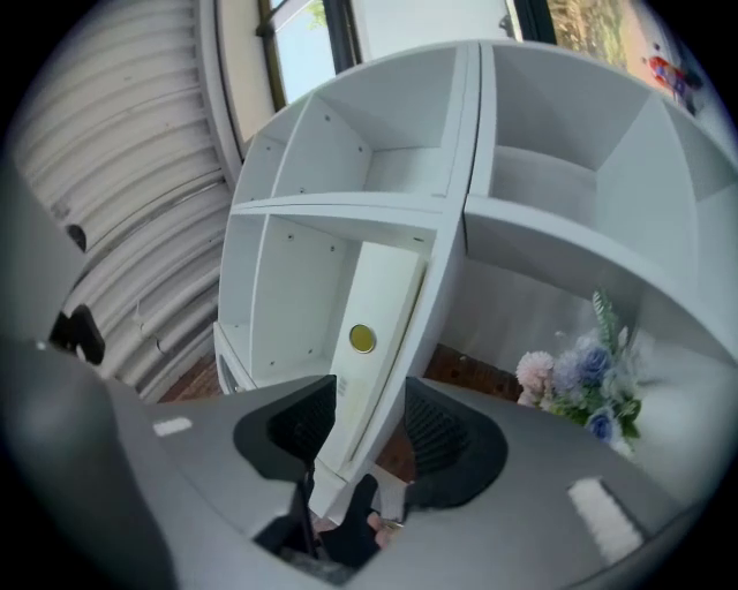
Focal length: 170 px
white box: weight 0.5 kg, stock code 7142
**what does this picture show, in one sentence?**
a gripper is in front of a mostly empty white shelving unit, with a pale box in one compartment and a bunch of flowers off to the side.

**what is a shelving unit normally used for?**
it's used for storing and displaying things like books, boxes and decorations.

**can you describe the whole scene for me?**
a wide-angle view past two dark gripper jaws shows a white shelving unit with several open compartments. a white box with a round yellowish spot leans inside one of them, and some pink and blue flowers are on the right. there's a ribbed white surface on the left and windows at the top.

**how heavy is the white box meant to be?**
0.5 kg

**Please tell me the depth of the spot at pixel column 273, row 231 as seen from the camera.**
It's roughly 295 millimeters from the lens.

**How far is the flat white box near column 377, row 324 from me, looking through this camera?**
150 millimeters, roughly.

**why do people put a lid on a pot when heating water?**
it keeps the heat in so the water boils faster.

